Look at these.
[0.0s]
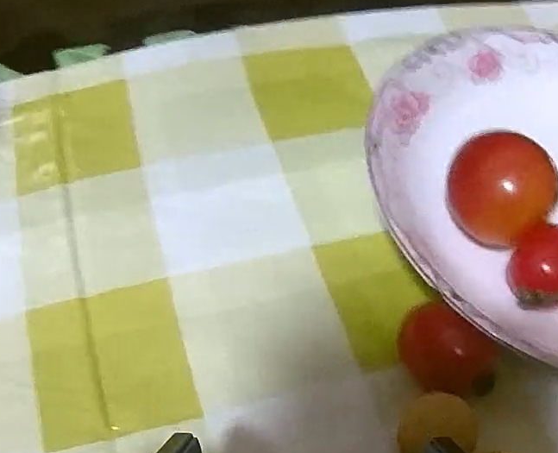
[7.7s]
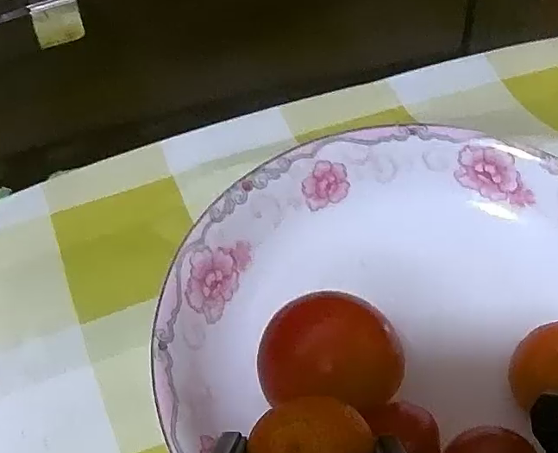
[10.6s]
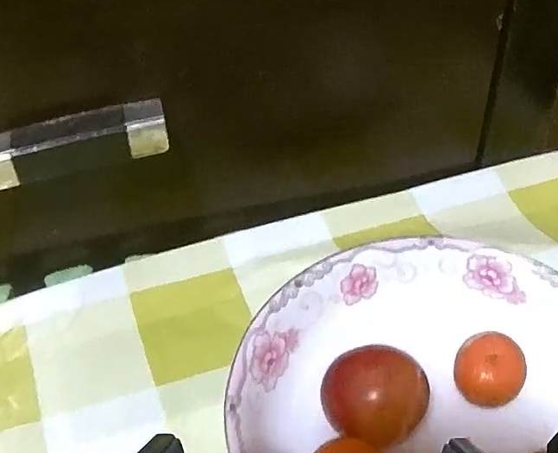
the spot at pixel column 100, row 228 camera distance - 334 millimeters.
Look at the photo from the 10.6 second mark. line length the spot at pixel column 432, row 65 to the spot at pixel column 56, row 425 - 260 millimeters.
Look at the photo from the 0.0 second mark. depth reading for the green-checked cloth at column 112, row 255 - 244 millimeters.
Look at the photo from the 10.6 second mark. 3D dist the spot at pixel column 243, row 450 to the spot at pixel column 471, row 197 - 214 millimeters.
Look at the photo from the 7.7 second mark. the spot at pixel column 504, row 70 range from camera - 316 millimeters.
